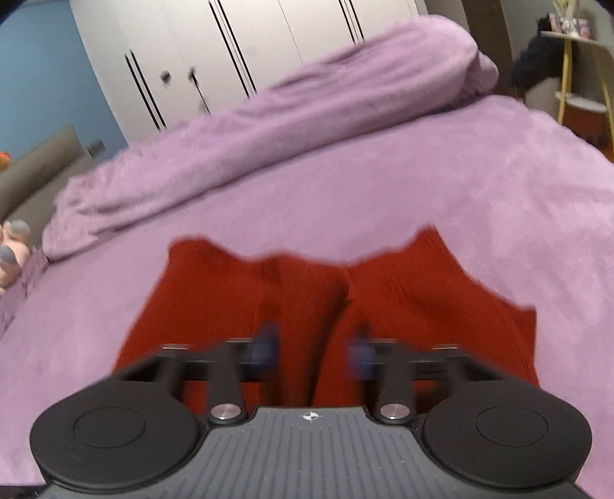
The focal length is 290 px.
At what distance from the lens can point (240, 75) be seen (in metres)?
1.59

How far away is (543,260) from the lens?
165 millimetres

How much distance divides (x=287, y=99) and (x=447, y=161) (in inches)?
17.88

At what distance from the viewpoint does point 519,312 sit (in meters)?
0.13

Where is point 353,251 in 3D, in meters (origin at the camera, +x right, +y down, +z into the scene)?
(0.039, -0.009, 0.254)

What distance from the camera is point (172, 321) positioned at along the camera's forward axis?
0.546ft

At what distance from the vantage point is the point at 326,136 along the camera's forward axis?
1.557 feet

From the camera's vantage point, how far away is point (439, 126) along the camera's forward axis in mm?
416

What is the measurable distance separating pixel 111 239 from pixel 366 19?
179.7 cm

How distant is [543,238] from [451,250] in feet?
0.28

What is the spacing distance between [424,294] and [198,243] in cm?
17.2

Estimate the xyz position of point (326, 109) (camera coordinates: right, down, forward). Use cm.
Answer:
(3.0, -27.7, 47.0)

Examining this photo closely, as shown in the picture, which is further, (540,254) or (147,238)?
(147,238)

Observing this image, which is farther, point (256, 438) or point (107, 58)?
point (107, 58)

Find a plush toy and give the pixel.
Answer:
(12, 250)

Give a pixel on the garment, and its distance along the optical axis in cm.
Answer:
(415,291), 15.5 cm

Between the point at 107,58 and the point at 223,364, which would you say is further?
the point at 107,58

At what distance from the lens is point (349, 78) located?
0.51 m

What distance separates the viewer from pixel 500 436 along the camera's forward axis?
4.1 cm
